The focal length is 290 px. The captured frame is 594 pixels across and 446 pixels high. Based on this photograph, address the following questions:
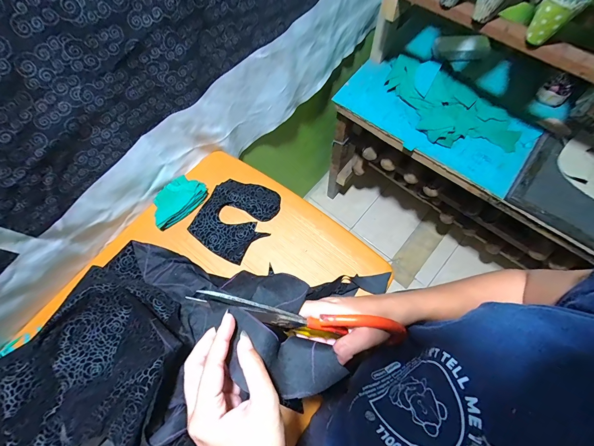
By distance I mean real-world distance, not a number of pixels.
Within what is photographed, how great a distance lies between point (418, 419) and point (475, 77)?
1.010m

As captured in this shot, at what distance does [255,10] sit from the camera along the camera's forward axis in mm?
479

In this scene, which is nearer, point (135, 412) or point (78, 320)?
point (135, 412)

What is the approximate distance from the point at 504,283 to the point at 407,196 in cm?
102.2

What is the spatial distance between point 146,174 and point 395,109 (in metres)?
0.626

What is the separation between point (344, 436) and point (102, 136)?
1.592ft

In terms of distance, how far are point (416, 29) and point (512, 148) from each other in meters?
0.405

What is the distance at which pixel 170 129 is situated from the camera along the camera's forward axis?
20.90 inches

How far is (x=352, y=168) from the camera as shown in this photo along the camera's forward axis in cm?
112.1

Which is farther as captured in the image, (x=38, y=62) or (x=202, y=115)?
(x=202, y=115)

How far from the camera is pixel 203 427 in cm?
20.2

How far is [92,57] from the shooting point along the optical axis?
1.188 feet

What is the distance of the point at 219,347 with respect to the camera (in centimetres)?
22.9

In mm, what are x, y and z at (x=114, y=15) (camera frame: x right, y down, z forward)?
(-216, -246, 348)

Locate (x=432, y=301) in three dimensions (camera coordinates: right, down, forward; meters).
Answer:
(0.146, 0.085, 0.317)

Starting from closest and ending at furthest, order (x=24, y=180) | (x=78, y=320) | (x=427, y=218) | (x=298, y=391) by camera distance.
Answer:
(x=298, y=391), (x=24, y=180), (x=78, y=320), (x=427, y=218)

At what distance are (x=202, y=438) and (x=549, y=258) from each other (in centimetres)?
103.3

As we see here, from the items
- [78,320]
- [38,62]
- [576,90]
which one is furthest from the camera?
[576,90]

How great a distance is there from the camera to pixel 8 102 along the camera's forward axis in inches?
12.51

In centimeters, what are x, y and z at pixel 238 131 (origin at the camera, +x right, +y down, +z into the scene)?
(-13.3, -20.6, 66.4)

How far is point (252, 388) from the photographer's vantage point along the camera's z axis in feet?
0.740

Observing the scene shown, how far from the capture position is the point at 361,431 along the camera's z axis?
237 mm

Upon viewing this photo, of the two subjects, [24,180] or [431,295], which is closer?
[431,295]
